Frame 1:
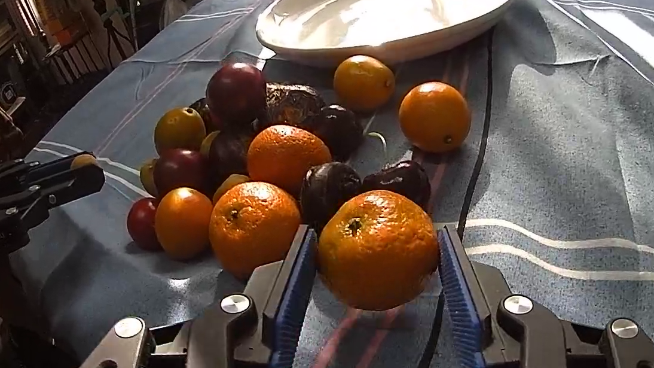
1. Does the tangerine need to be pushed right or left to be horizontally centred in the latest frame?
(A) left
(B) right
(A) left
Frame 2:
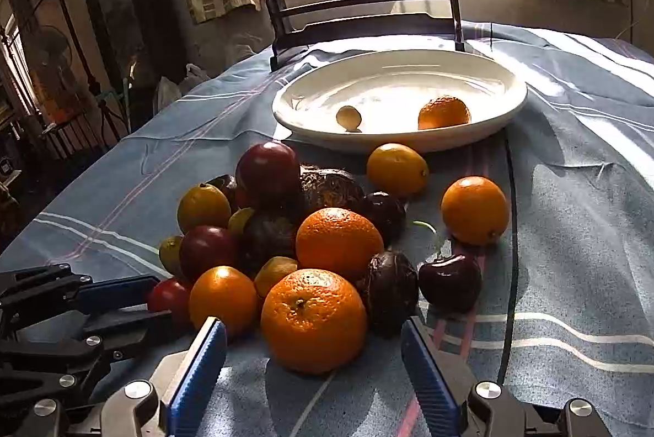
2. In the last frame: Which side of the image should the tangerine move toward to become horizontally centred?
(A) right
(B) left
(B) left
